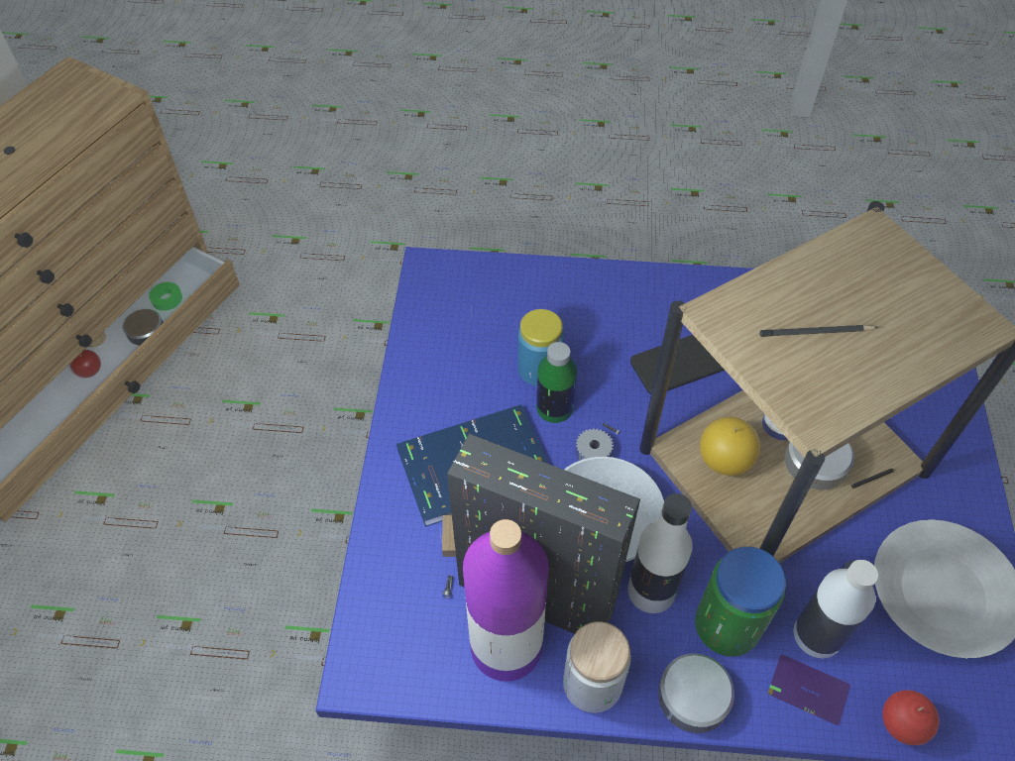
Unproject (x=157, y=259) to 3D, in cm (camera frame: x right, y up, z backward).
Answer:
(-77.4, 26.8, -213.4)

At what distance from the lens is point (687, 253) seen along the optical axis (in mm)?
2365

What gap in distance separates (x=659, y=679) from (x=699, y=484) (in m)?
0.267

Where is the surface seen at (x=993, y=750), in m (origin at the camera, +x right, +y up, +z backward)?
(0.559, -0.425, -1.111)

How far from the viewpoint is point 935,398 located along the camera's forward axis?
1.388 metres

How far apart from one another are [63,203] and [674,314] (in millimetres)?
1302

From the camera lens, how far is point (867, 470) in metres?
1.302

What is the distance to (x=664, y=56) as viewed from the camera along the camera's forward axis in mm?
2799

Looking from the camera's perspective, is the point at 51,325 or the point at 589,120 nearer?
the point at 51,325

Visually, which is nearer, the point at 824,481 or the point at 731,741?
the point at 731,741

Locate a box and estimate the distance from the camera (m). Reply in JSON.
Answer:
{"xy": [554, 518], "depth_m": 0.966}

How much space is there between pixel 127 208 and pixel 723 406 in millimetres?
1313

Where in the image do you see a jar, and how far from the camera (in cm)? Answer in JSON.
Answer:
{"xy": [596, 667], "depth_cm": 104.4}

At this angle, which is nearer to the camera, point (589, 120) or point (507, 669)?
point (507, 669)

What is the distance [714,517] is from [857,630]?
0.718 feet

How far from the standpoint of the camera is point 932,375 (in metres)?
1.031

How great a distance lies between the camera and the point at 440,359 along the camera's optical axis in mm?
1429

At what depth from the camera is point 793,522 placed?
4.125 ft

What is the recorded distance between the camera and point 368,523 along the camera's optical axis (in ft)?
4.187
